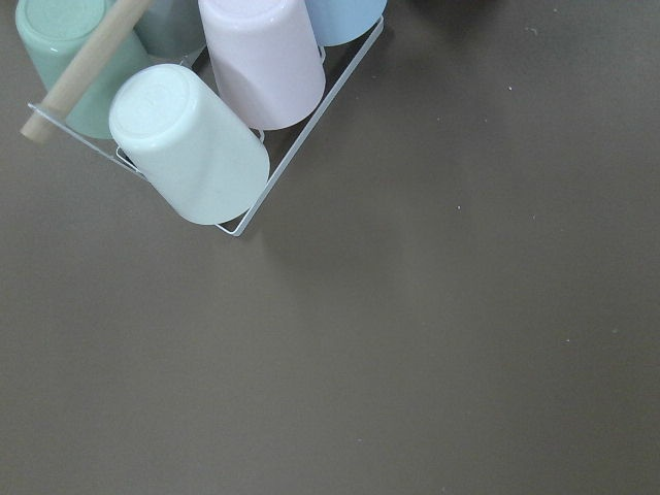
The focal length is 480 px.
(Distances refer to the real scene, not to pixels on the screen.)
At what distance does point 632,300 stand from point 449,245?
0.478ft

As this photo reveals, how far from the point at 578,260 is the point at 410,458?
0.20m

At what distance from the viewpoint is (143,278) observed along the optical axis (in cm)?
41.5

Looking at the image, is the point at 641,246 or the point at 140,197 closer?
the point at 641,246

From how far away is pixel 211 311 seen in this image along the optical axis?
406 mm

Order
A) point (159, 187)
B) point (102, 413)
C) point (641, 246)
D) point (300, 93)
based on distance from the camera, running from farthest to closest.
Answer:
point (102, 413) > point (641, 246) > point (300, 93) > point (159, 187)

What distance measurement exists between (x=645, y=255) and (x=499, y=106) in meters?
0.17

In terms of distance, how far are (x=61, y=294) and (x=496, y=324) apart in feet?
1.22

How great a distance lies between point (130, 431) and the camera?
0.40 metres

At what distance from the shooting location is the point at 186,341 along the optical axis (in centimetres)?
40.4

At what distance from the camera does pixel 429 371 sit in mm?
382

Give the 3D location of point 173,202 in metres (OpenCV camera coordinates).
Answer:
(-0.100, -0.030, 0.305)

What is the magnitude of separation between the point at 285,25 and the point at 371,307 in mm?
221

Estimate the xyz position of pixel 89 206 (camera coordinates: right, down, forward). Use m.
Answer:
(-0.216, -0.039, 0.428)

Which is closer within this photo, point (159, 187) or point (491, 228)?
point (159, 187)

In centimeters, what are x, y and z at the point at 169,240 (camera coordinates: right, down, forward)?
(-14.0, -0.8, 41.7)

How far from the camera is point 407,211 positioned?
1.312ft

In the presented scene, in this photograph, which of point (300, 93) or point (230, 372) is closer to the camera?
point (300, 93)

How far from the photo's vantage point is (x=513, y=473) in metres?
0.37

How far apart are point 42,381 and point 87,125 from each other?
23.2 cm

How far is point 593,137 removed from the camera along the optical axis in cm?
39.2

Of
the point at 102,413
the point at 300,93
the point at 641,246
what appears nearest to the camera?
the point at 300,93

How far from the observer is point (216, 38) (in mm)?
272
